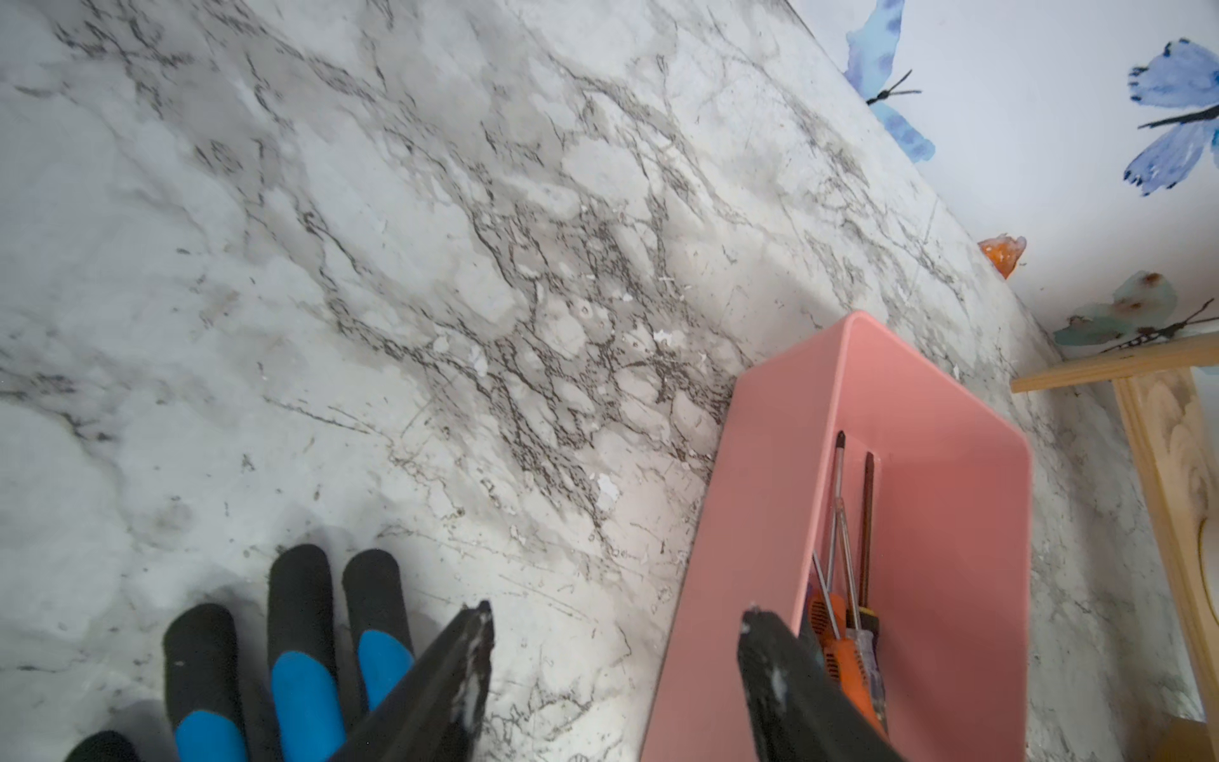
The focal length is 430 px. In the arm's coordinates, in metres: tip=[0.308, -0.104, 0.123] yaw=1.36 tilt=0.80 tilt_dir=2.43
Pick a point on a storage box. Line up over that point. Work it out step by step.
Storage box: at (941, 660)
Going straight down, the gripper lands at: (504, 556)
Offset right in the image ≈ 0.221 m
Offset up in the image ≈ -0.056 m
Image right, in the arm's axes = (cos(yaw), sin(yaw)) = (cos(1.36), sin(1.36)) = (0.209, 0.978)
Image up, in the arm's axes = (-sin(yaw), cos(yaw)) = (-0.978, 0.209)
Move = offset right × image right + offset up × image up = 0.221 × (0.209, 0.978) + (-0.056) × (-0.978, 0.209) = (0.101, 0.204) m
Goal = tip + move = (0.308, -0.104) + (0.101, 0.204) = (0.409, 0.100) m
Length of the move = √(0.101² + 0.204²) = 0.228 m
Already lined up (within 0.02 m)? 0.228 ≥ 0.02, so no
